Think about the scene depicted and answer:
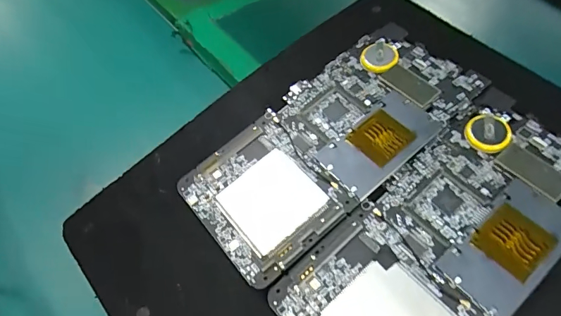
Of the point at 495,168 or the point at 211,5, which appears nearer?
the point at 495,168

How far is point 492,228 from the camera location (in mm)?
170

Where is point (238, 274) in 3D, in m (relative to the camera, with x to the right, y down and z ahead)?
(-0.019, 0.053, 0.181)

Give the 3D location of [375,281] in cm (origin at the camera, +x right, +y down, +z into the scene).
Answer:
(4.0, 5.2, 16.9)

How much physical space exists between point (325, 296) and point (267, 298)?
25 millimetres

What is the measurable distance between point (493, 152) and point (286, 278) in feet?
0.37

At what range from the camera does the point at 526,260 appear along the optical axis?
16.4cm

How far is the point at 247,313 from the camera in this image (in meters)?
0.17

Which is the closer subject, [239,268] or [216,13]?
[239,268]

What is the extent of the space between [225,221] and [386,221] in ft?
0.25

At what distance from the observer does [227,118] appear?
0.739 ft

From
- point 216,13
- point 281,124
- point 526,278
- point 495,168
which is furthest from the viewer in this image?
point 216,13

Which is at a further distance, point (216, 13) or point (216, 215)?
point (216, 13)

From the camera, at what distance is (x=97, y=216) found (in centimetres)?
21.1

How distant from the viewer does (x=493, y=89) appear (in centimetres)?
20.3

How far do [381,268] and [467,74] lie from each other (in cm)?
11.1

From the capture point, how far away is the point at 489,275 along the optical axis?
0.528ft

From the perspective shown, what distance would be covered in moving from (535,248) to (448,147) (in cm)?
5.7

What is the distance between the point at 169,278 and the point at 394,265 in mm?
104

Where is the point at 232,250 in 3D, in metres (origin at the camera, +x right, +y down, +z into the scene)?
(-0.022, 0.043, 0.185)

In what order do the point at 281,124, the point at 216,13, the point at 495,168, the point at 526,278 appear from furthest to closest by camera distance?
the point at 216,13, the point at 281,124, the point at 495,168, the point at 526,278

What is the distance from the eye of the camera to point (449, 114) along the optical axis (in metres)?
0.20

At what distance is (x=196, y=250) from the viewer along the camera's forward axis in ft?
0.63
